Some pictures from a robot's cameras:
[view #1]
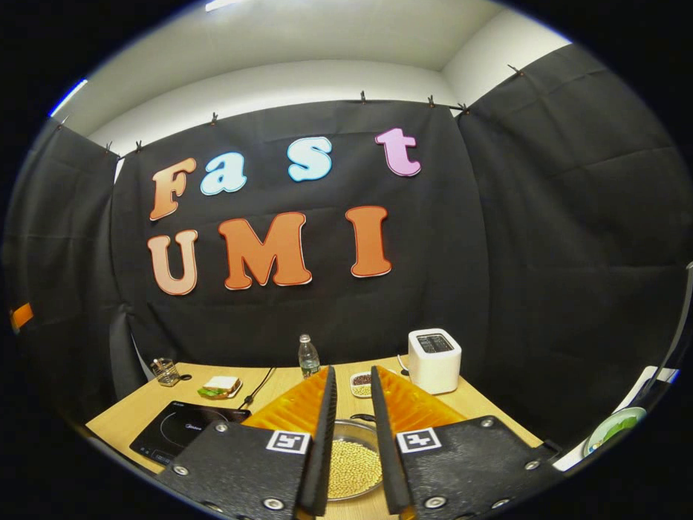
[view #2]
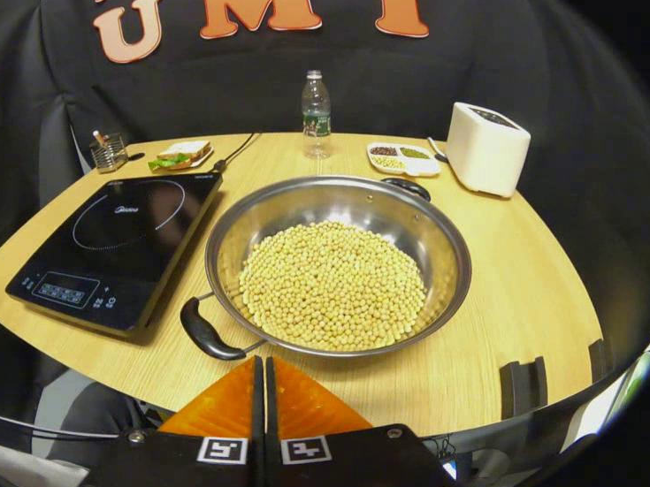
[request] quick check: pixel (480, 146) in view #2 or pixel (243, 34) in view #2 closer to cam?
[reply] Pixel (480, 146) in view #2.
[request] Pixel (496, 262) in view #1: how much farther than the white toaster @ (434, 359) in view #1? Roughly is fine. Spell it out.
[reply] Thirty-eight centimetres.
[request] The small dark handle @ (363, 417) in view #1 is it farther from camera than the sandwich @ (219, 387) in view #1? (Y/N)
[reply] N.
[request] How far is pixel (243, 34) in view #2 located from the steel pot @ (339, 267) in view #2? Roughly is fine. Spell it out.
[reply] Seventy-nine centimetres.
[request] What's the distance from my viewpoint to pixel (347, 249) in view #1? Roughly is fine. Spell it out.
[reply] Ninety-two centimetres.
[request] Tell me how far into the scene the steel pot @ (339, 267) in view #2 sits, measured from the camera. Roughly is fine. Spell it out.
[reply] Thirty-three centimetres.
